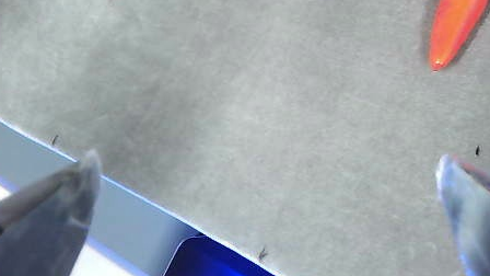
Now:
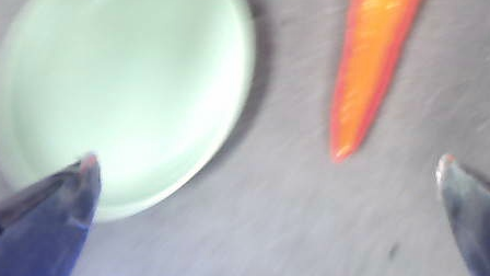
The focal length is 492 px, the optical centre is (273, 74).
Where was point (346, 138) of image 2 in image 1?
[444, 50]
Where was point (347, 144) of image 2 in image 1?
[445, 55]
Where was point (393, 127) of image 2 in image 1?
[486, 48]
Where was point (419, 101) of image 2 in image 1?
out of view
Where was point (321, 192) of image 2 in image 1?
[414, 99]
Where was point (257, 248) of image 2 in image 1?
[352, 142]
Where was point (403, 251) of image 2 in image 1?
[487, 152]
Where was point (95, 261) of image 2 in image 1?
[205, 144]
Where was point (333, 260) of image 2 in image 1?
[421, 156]
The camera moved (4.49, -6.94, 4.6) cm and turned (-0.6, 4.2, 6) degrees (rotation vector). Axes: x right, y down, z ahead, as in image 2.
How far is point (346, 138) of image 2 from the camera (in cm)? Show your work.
In image 1: (444, 50)
Lens distortion: small
Corrected for the turn = (444, 50) rotated by (0.6, -4.2, -6) degrees = (401, 30)
Shift in y = 30 - 138 = -108 px
Pixels from centre = 30 - 74 = -44 px
Depth = (focal length * move down - pixels from centre * move ahead) / shift = (492 * (-6.94) - (-44) * 4.6) / (-108) = (-3414.48 - (-202.4)) / (-108) = -3212.08 / (-108) = 29.7 cm
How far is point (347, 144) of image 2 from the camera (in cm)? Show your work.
In image 1: (445, 55)
Lens distortion: small
Corrected for the turn = (445, 55) rotated by (0.6, -4.2, -6) degrees = (403, 35)
Shift in y = 35 - 144 = -109 px
Pixels from centre = 35 - 74 = -39 px
Depth = (focal length * move down - pixels from centre * move ahead) / shift = (492 * (-6.94) - (-39) * 4.6) / (-109) = (-3414.48 - (-179.4)) / (-109) = -3235.08 / (-109) = 29.7 cm
